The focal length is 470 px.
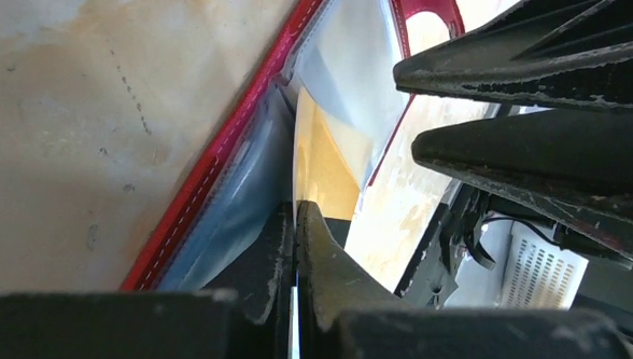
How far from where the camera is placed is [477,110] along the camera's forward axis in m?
0.380

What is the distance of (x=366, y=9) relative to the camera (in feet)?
0.544

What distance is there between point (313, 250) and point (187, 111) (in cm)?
4.7

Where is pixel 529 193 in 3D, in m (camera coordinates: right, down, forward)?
(0.057, 0.004, 0.127)

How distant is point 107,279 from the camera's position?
0.108m

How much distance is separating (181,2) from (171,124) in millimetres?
28

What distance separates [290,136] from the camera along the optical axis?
146mm

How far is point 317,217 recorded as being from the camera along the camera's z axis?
4.99 inches

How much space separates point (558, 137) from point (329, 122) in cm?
7.1

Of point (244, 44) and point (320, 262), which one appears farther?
point (244, 44)

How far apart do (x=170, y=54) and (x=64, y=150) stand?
32 mm

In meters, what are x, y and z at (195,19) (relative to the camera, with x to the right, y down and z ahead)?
(-0.029, -0.038, 0.107)

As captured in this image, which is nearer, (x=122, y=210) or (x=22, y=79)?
(x=22, y=79)

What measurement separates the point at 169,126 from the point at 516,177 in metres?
0.093

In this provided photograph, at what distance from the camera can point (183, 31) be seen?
0.344 feet

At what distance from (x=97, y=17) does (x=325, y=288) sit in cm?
6.7

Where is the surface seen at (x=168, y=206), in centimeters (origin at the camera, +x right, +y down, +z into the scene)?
(-3.8, 0.7, 11.7)

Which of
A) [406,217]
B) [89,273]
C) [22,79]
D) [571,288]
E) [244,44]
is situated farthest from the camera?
[571,288]

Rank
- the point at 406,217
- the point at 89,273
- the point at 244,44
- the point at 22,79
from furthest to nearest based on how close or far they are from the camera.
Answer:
the point at 406,217
the point at 244,44
the point at 89,273
the point at 22,79

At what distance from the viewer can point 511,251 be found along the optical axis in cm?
80.0

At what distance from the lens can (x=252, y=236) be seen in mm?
143

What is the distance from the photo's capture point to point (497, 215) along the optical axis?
445 millimetres

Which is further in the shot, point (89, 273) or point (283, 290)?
point (89, 273)
